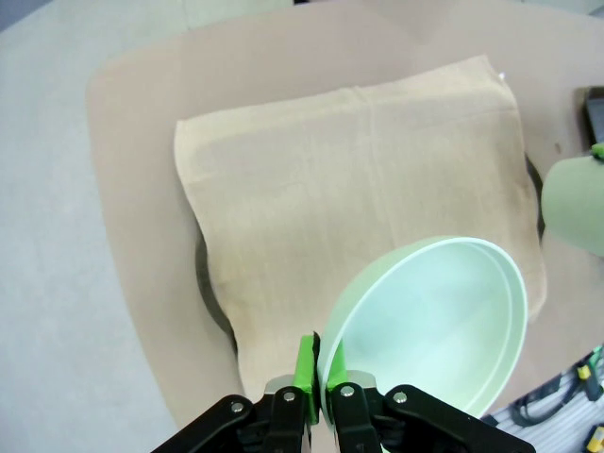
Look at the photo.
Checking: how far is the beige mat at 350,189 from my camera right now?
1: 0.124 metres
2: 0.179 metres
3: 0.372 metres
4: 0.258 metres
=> 3
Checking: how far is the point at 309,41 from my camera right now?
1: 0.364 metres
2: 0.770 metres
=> 1
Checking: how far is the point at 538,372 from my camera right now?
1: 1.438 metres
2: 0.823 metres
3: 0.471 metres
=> 3
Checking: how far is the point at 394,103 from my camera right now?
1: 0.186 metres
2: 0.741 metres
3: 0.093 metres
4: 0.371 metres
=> 4
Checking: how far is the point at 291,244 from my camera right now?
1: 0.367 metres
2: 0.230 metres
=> 1
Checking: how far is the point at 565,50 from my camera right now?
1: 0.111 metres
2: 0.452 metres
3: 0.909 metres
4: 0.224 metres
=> 2
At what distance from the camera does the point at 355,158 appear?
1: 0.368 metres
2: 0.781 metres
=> 1
